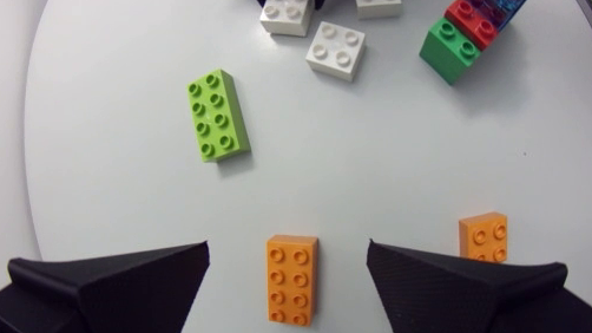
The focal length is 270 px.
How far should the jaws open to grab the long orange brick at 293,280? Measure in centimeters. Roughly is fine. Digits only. 3
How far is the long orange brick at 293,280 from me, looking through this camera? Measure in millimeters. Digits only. 166
